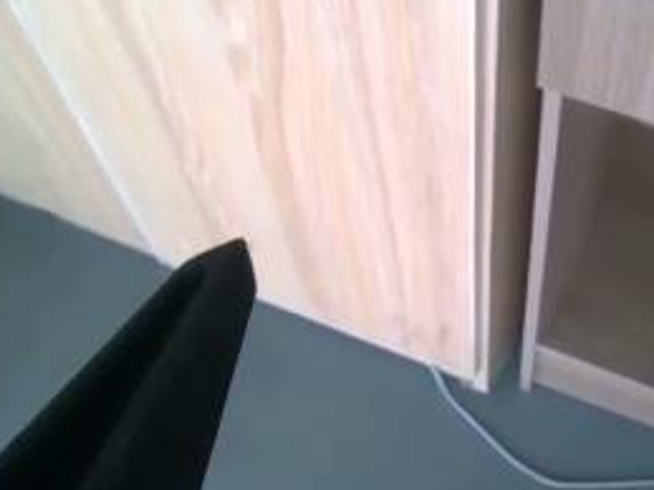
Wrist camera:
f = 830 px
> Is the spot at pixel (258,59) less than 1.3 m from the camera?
Yep.
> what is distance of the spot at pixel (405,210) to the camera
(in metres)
I'd estimate 0.767 m.
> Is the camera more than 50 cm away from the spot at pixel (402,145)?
Yep.
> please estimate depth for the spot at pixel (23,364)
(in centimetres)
121.6 cm.
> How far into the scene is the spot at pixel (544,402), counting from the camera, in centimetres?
That's 105.1 cm.
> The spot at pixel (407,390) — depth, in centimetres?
Maybe 109.5 cm.
